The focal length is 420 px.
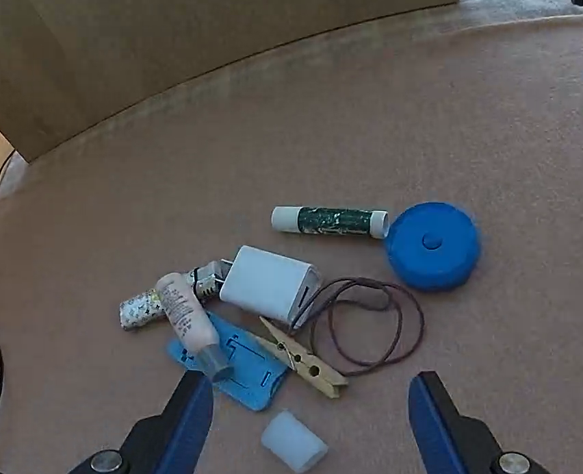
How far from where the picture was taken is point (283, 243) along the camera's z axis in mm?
264

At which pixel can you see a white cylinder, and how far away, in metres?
(293, 442), 0.191 metres

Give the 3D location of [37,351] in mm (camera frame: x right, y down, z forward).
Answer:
(-227, 97, 316)

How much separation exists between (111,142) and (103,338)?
0.222 m

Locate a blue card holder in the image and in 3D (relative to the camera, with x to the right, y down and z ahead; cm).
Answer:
[232,358], at (-3.4, 6.9, 23.4)

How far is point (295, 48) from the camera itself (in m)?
0.363

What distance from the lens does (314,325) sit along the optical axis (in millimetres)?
226

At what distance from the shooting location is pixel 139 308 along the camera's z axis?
0.274 meters

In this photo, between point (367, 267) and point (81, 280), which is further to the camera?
point (81, 280)

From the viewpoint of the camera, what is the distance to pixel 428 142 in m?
0.258

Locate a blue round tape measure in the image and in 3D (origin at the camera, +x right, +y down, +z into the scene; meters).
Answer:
(434, 255), at (0.073, 0.009, 0.207)

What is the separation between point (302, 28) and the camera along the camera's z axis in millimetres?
358

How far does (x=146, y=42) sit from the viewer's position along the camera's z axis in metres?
0.373

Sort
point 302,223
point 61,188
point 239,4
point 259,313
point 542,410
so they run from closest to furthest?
point 542,410, point 259,313, point 302,223, point 239,4, point 61,188

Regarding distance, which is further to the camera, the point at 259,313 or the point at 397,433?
the point at 259,313

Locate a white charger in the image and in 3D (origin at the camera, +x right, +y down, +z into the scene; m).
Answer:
(267, 288), at (-0.013, 0.028, 0.226)

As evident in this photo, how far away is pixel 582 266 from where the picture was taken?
0.184m

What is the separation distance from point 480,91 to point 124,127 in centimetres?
34.6

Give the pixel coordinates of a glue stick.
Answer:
(331, 220)

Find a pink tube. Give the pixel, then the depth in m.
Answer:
(187, 320), 0.231 m

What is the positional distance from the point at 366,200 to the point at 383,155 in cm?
3.5

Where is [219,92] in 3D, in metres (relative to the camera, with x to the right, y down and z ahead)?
(-0.067, -0.134, 0.373)

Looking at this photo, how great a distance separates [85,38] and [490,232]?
0.410 meters
